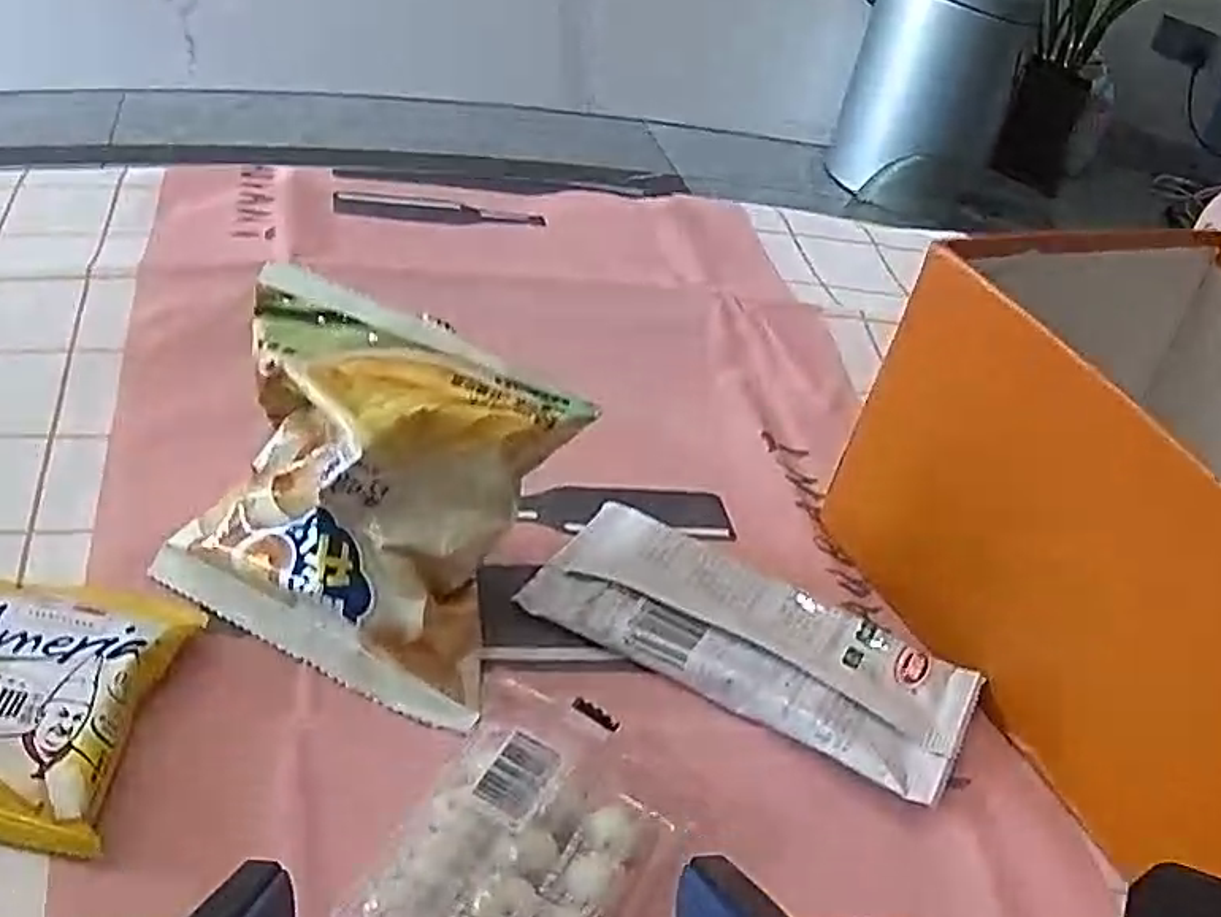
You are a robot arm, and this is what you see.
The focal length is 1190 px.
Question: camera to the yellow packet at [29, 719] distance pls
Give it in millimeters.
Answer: 284 millimeters or so.

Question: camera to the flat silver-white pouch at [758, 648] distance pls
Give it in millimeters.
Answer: 344 millimeters or so.

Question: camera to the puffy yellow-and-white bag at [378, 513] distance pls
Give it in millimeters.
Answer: 313 millimeters or so.

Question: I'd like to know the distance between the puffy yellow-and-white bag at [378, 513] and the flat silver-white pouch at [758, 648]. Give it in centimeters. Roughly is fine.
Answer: I'd say 12 centimeters.

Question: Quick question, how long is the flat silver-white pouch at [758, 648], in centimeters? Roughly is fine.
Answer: I'd put the flat silver-white pouch at [758, 648] at 14 centimeters.

